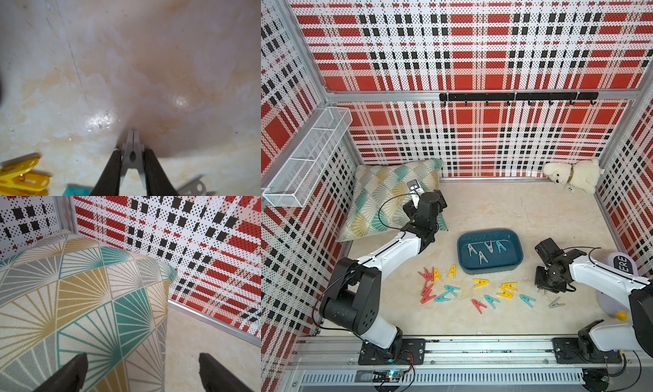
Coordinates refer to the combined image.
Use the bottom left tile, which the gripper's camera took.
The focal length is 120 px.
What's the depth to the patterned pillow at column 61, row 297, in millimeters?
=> 171
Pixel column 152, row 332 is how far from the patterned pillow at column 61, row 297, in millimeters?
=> 138
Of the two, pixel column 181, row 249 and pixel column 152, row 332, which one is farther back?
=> pixel column 181, row 249
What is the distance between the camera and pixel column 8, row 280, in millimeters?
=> 185
